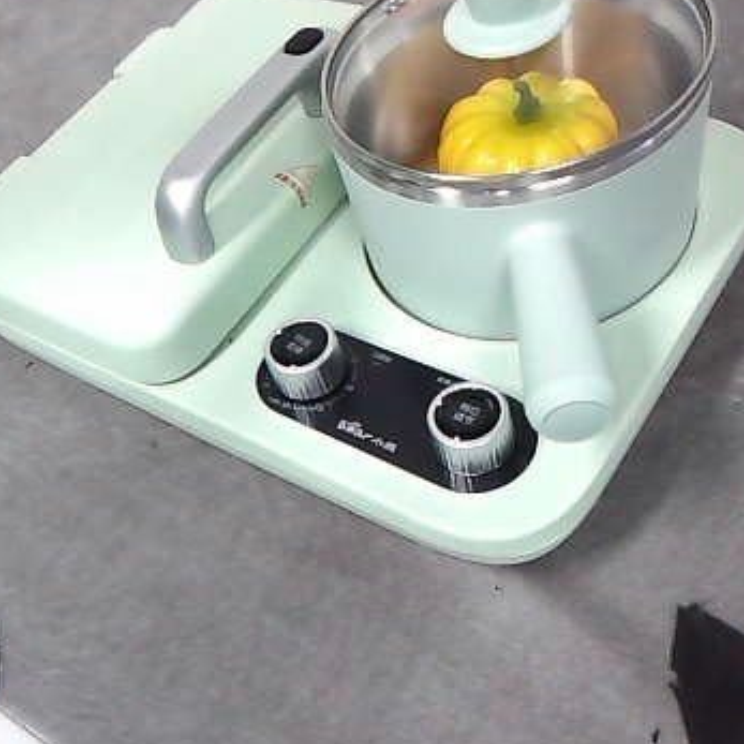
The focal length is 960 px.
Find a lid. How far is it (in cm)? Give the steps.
Location: (605, 11)
Edges: (324, 76), (709, 63)
Span in pixels = √((709 - 324)² + (76 - 63)²) = 385 px
True span ≈ 15.2 cm
Depth = focal length × true span / span in pixels = 960 × 15.2 / 385 = 37.9 cm
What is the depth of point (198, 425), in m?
0.451
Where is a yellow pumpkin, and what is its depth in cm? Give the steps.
Location: (524, 123)
Edges: (439, 141), (604, 103)
Span in pixels = √((604 - 439)² + (141 - 103)²) = 169 px
True span ≈ 7.3 cm
Depth = focal length × true span / span in pixels = 960 × 7.3 / 169 = 41.5 cm
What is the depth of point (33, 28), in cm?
79.1
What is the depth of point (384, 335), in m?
0.443
